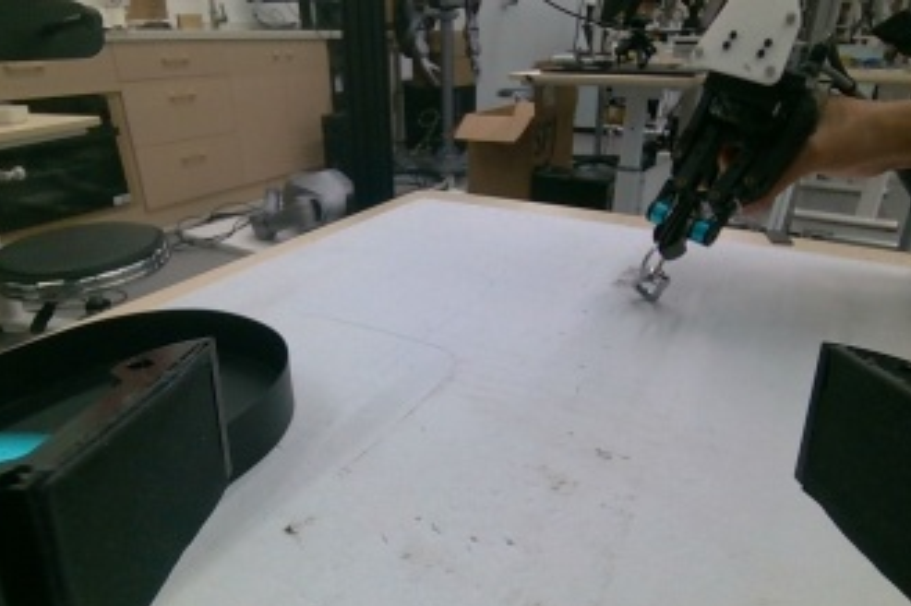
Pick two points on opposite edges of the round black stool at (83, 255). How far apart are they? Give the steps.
Physical size ≈ 30.1 cm
Edges: (5, 298), (142, 224)
Size in the image = √((142 − 5)² + (298 − 224)²) = 156 px
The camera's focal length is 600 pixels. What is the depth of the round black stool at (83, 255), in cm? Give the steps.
Depth = focal length × physical size / size in the image = 600 × 30.1 / 156 = 115.8 cm
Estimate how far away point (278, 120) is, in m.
3.221
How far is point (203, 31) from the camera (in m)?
2.748
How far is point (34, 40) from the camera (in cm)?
26.8
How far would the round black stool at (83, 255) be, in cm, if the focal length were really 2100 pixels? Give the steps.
Depth = focal length × physical size / size in the image = 2100 × 30.1 / 156 = 405.2 cm
